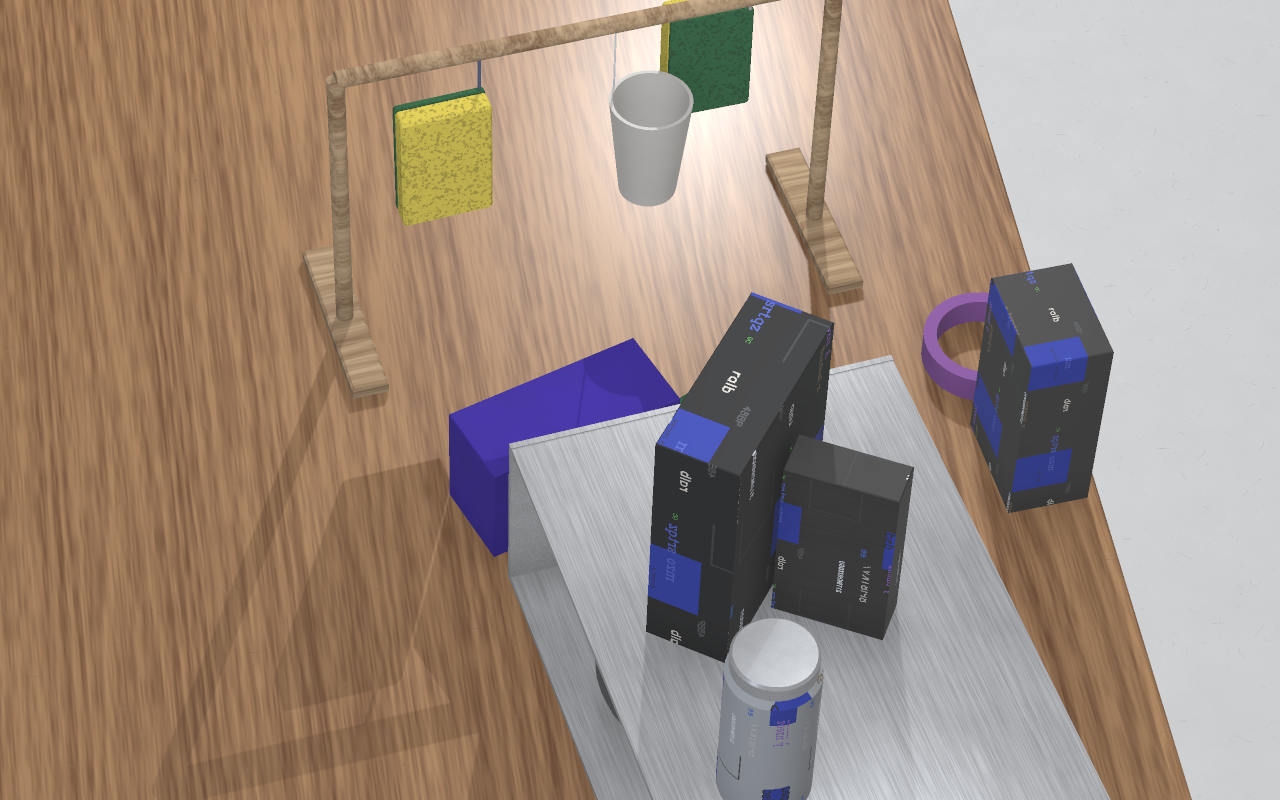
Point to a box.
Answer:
(841, 536)

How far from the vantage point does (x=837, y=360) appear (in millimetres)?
3196

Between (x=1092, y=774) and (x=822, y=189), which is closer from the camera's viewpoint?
(x=1092, y=774)

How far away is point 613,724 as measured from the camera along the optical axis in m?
2.945

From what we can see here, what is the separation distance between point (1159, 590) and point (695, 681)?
4.619 feet

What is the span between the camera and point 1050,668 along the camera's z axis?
299.8cm

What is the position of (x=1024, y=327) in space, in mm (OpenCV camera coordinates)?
(292, -55, 2991)

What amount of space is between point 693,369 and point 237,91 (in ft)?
1.624

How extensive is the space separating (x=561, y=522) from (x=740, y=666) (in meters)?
0.309

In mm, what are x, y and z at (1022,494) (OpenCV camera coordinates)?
(299, 74, 3082)

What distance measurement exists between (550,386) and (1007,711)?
1.576ft

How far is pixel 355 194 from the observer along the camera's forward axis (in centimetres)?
330.2

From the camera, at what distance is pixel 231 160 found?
3.324m

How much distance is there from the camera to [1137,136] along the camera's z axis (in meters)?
4.534

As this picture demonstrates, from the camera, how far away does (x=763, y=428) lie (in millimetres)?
2664

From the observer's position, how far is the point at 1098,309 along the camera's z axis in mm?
4355

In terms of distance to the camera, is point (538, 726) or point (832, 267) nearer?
point (538, 726)

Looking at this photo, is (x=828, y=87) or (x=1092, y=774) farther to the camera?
(x=828, y=87)
